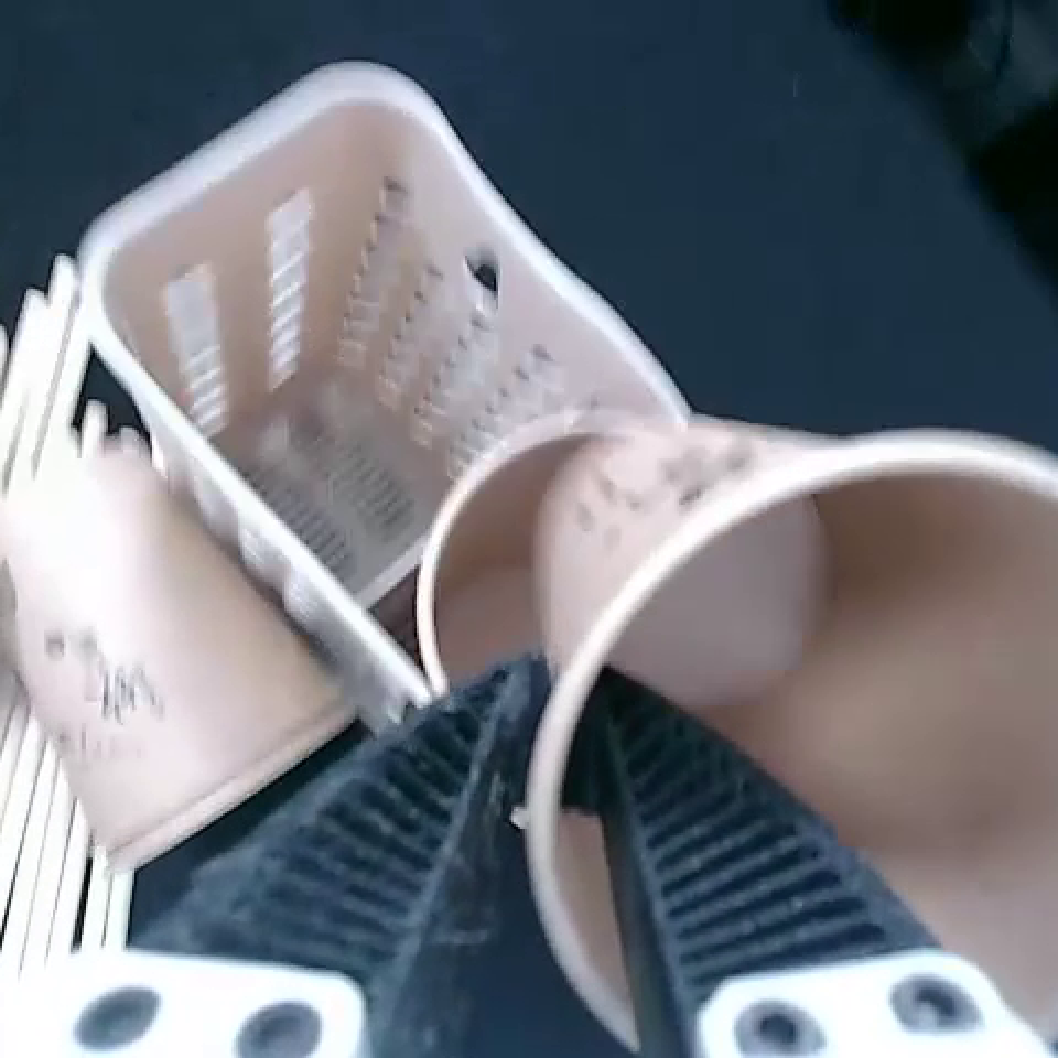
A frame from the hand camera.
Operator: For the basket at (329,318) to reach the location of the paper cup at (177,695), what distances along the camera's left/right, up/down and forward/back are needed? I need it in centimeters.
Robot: left by 2; down by 10; back by 5
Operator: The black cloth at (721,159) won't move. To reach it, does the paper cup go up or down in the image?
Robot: up
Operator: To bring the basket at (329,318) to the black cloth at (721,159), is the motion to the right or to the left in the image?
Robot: right
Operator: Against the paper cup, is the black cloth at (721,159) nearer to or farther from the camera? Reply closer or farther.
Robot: farther
